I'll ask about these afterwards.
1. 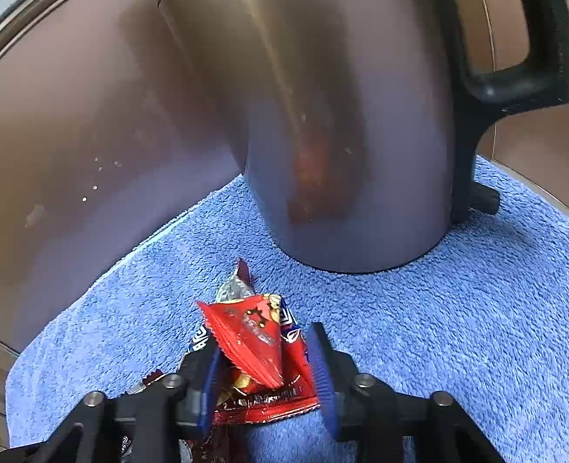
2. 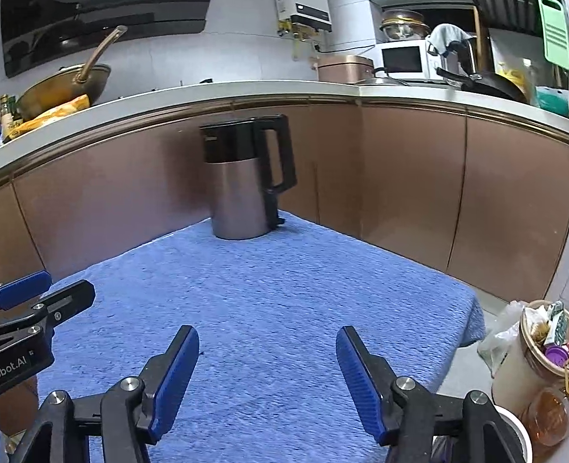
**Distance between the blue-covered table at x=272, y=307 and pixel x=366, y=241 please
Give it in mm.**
approx. 969 mm

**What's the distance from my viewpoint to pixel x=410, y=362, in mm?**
approx. 238 mm

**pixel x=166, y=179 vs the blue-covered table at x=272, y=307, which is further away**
pixel x=166, y=179

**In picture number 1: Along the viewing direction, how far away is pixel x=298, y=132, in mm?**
approx. 108 mm

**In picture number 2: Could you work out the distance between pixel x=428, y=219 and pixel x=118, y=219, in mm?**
approx. 1031 mm

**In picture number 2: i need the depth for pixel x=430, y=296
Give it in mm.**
approx. 331 mm

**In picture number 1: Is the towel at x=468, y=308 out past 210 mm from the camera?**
no

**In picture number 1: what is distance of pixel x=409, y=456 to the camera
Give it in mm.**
approx. 74 mm

